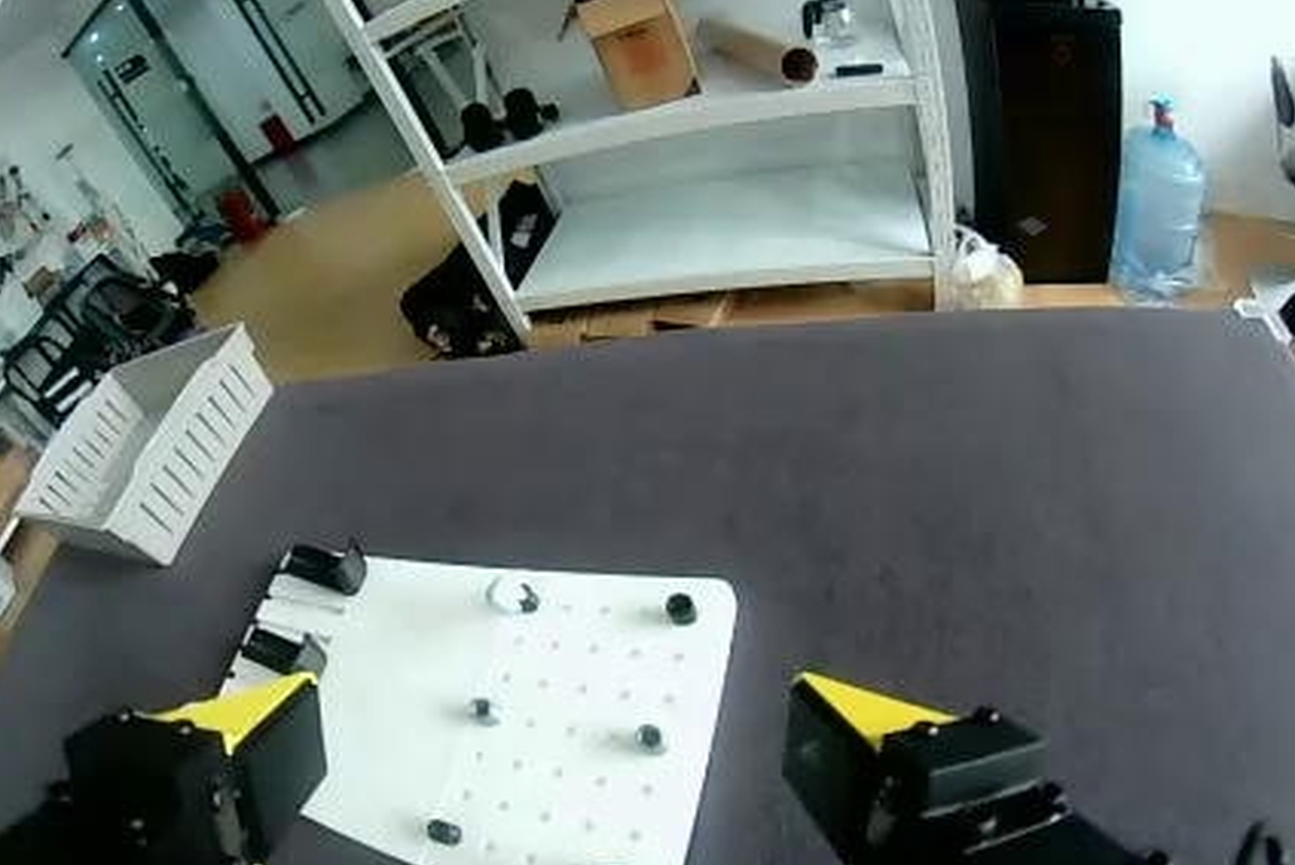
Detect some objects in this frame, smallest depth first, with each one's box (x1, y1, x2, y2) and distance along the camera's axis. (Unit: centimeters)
1. white plastic basket: [15, 327, 272, 565], 47.1 cm
2. brown cardboard tube: [696, 18, 819, 86], 107.1 cm
3. white metal shelf: [446, 52, 916, 186], 111.5 cm
4. black dumbbell: [504, 89, 559, 141], 133.6 cm
5. black dumbbell: [461, 104, 507, 153], 138.7 cm
6. white metal shelf: [516, 162, 935, 312], 154.3 cm
7. cardboard box: [654, 290, 736, 330], 158.4 cm
8. cardboard box: [583, 300, 657, 342], 168.8 cm

